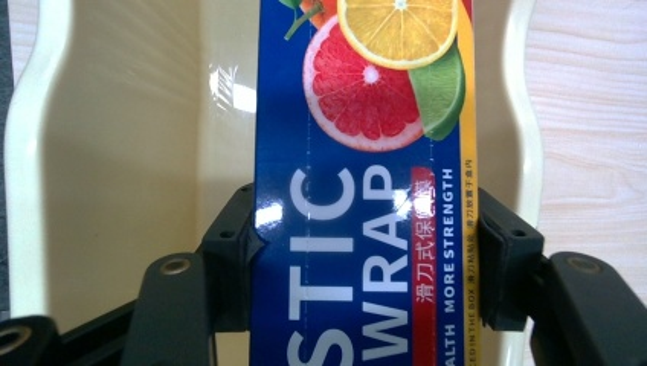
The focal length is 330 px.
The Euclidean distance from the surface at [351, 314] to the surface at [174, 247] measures 157 mm.
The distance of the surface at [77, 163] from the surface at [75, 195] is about 11 mm.
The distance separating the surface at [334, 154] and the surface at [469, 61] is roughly 41 mm.
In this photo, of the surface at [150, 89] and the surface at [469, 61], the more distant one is the surface at [150, 89].
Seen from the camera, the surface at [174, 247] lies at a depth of 200 mm.
